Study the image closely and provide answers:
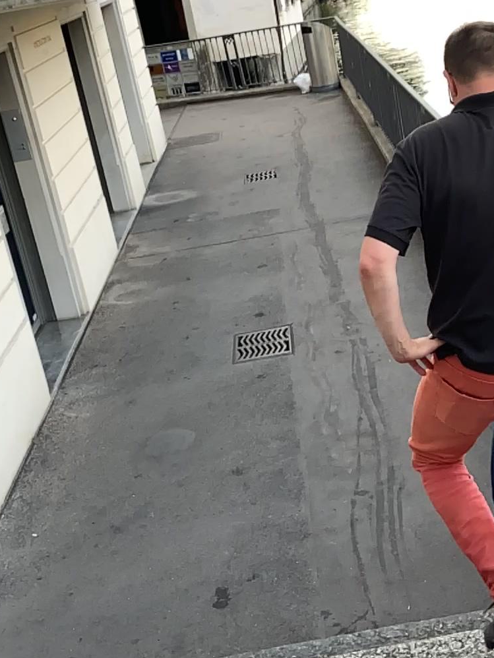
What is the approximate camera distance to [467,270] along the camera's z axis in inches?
97.1

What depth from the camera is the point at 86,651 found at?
4.24 metres

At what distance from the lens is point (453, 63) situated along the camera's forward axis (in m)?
2.52

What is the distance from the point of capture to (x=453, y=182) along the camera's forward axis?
2398 millimetres

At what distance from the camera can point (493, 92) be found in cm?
244

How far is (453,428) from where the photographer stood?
272 centimetres

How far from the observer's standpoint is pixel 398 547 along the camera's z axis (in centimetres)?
461

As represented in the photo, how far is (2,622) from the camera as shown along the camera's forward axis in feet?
15.1

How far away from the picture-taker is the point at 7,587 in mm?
4931
